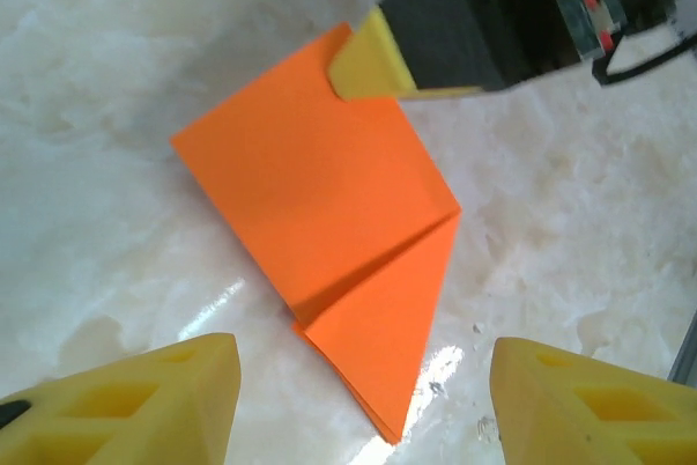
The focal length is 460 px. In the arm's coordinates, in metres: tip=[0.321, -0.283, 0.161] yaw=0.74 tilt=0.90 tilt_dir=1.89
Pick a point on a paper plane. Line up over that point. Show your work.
Paper plane: pixel (324, 222)
Spot straight below the gripper: (224, 355)
Offset right in the image: about 0.027 m
Offset up in the image: about 0.056 m
Image right, in the arm's axes = (cos(yaw), sin(yaw)) = (cos(0.74), sin(0.74)) = (0.738, 0.674)
Image up, in the arm's axes = (-sin(yaw), cos(yaw)) = (-0.674, 0.738)
Move = offset right * image right + offset up * image up = 0.027 * (0.738, 0.674) + 0.056 * (-0.674, 0.738) = (-0.018, 0.060) m
Goal = tip + move = (0.321, -0.283) + (-0.018, 0.060) = (0.303, -0.223) m
Distance to move = sqrt((-0.018)^2 + 0.060^2) = 0.063 m
Lined up before moving (within 0.02 m)? 0.063 >= 0.02, so no
